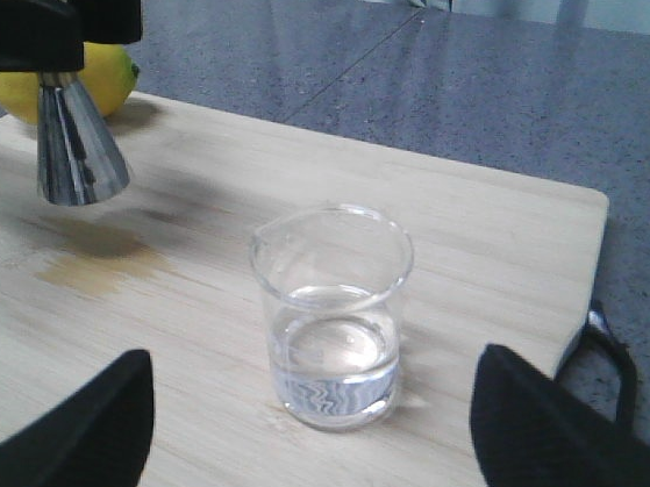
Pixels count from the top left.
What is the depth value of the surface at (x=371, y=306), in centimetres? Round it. 17 cm
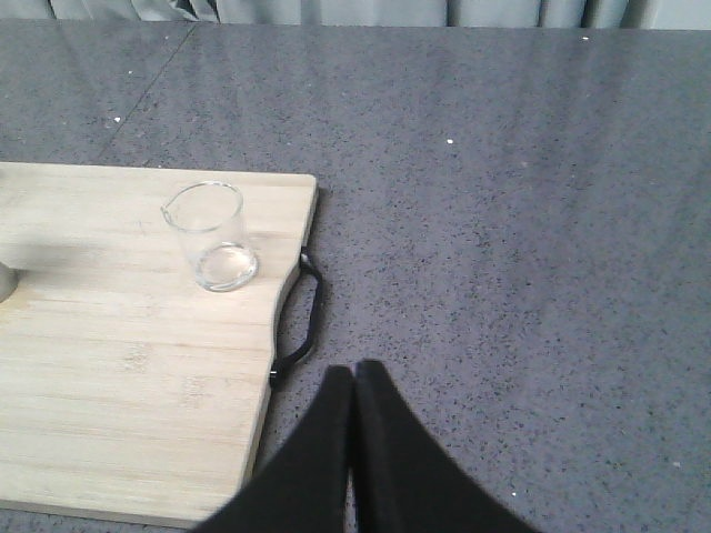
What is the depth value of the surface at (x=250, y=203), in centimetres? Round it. 43 cm
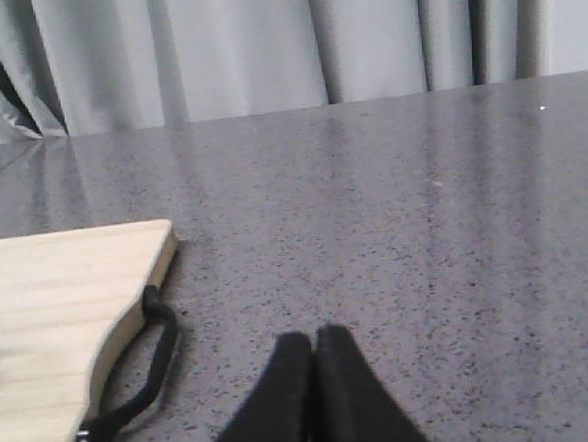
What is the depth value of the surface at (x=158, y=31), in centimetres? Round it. 71 cm
